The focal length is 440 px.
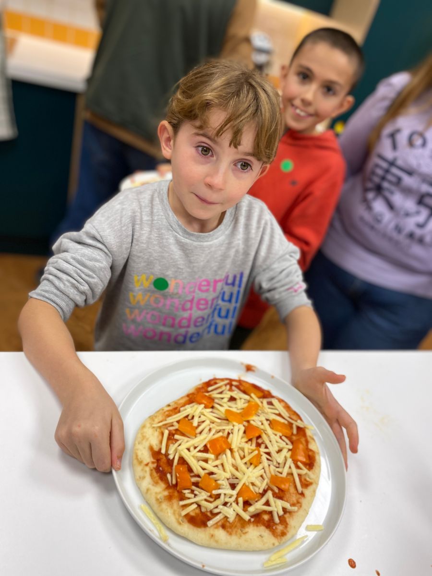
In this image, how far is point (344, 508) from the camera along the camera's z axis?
705 mm

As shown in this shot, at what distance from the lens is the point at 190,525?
61 cm

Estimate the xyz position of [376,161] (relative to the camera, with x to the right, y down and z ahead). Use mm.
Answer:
(508, -401, 1386)

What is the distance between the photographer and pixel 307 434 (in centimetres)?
77

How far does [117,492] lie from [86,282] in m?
0.36

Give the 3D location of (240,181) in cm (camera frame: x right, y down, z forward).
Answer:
(4, -19, 76)

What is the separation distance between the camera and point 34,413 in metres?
0.73

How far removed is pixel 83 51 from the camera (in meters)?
2.43

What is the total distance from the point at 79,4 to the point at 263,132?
2209 millimetres

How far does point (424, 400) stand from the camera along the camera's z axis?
96 centimetres

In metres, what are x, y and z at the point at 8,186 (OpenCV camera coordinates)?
(-1.12, -0.54, 2.35)

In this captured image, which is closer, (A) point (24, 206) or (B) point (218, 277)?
(B) point (218, 277)

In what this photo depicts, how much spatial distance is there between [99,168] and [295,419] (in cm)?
155

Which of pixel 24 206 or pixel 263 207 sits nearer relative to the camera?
pixel 263 207

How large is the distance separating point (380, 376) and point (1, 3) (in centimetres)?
252

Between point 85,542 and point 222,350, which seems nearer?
point 85,542

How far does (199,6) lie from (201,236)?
1.06 meters

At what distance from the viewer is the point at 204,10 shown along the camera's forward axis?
1.52 metres

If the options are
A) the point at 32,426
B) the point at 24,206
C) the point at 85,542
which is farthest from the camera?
the point at 24,206

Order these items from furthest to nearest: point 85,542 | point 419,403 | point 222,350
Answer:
point 222,350 → point 419,403 → point 85,542

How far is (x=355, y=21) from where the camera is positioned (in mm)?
2447

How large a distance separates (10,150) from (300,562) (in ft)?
7.45

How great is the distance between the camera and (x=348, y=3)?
2.49 m
